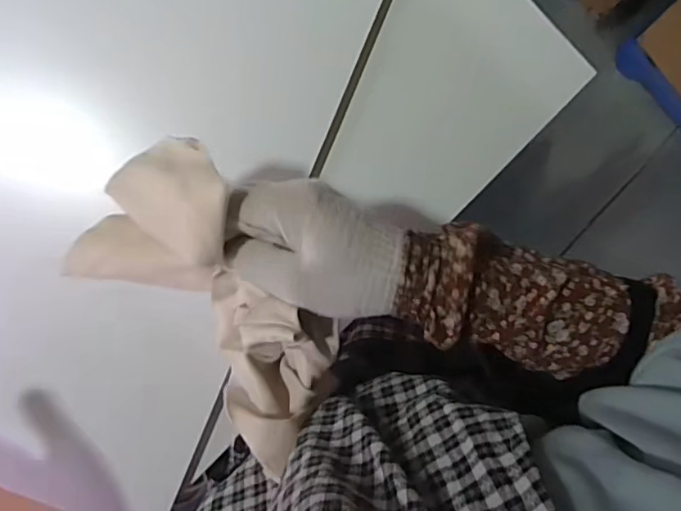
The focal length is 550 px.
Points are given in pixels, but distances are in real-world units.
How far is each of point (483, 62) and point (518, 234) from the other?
91.4 centimetres

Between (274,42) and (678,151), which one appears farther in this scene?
(678,151)

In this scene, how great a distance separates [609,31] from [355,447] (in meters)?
1.403

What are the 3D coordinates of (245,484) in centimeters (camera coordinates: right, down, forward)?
(-6.3, 15.2, 36.6)

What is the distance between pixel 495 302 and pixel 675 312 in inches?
4.38

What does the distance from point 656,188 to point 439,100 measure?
45.55 inches

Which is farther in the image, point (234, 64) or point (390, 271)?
point (234, 64)

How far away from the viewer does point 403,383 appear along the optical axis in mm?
376

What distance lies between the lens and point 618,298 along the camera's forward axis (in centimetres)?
34.1

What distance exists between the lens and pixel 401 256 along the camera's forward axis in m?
0.326

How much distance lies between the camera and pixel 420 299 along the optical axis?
326mm

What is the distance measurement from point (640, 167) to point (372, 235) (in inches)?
53.15

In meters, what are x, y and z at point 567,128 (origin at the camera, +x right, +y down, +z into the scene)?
(0.561, -0.312, 1.358)

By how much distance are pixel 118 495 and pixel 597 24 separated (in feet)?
4.715

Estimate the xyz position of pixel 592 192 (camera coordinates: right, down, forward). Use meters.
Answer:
(0.650, -0.162, 1.420)

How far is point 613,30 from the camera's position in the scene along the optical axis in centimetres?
136.0

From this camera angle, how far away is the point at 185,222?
0.321m

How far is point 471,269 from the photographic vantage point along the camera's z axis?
0.320m

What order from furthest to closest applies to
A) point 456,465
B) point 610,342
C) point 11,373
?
1. point 11,373
2. point 610,342
3. point 456,465

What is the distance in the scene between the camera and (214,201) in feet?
1.014

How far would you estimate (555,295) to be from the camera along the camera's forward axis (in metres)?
0.333

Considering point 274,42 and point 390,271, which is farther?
point 274,42

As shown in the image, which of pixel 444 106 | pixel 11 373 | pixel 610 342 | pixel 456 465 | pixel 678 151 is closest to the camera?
pixel 456 465
